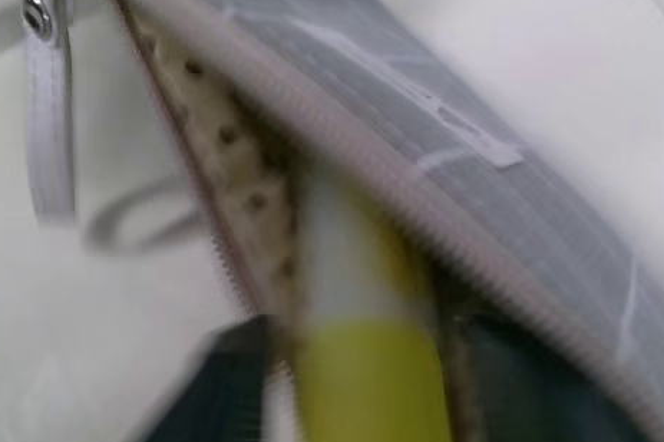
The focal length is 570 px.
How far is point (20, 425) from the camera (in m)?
0.142
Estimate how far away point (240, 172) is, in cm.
11.4
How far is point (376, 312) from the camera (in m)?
0.093
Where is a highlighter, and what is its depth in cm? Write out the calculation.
Position in the image: (369, 438)
Edges: (294, 367), (441, 360)
Size in the image = sqrt((441 - 294)^2 + (367 - 360)^2) = 147 px
True size: about 2.4 cm
Distance = focal length * true size / size in the image = 570 * 2.4 / 147 = 9.3 cm
